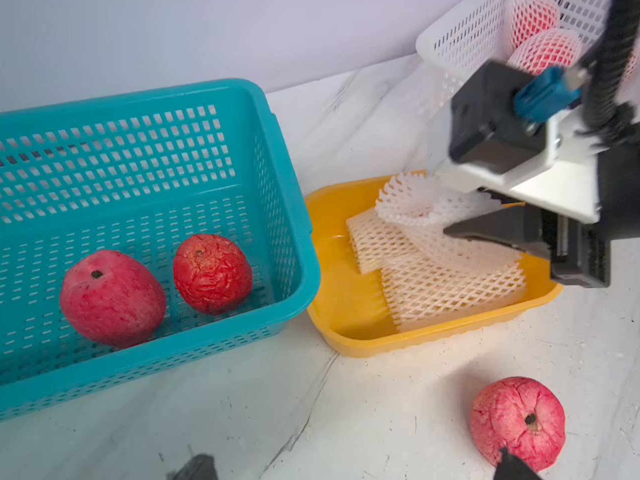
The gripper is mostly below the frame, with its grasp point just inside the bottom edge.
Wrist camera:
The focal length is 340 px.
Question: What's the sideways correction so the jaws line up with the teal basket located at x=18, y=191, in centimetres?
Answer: That's 34.6 centimetres to the left.

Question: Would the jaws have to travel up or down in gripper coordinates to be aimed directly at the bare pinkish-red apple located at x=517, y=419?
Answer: Move down.

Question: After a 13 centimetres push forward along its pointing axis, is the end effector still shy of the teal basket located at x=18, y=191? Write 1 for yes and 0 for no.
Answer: 1

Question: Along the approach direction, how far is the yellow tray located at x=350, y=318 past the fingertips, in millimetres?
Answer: About 227 millimetres along the axis.

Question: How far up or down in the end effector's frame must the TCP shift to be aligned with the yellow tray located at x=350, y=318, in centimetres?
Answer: You'd move 9.4 centimetres down.

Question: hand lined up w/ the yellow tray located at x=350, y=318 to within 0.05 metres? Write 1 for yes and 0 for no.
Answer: 0

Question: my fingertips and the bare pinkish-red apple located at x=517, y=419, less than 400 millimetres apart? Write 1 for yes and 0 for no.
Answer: 1

